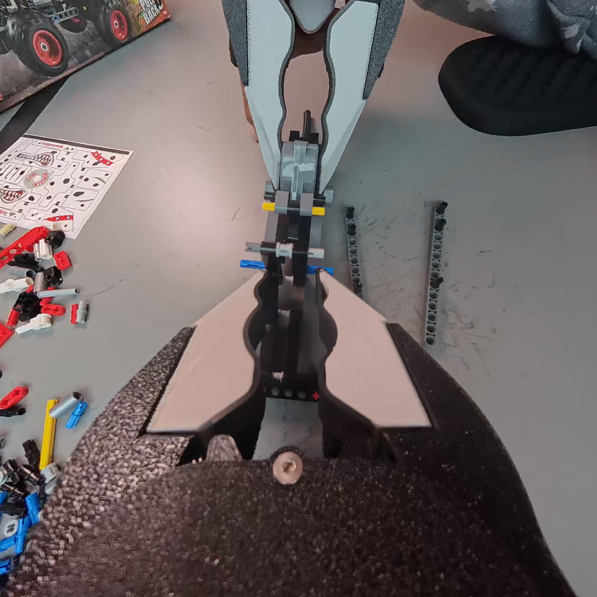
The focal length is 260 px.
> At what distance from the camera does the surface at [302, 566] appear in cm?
4.0 cm.
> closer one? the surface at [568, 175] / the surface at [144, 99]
The surface at [568, 175].
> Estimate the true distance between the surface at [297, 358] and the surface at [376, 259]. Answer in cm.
9.5 cm.
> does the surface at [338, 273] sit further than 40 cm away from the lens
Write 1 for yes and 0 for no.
0
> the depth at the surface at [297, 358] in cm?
17.0 cm.
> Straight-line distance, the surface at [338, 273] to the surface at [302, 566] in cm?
17.0 cm.
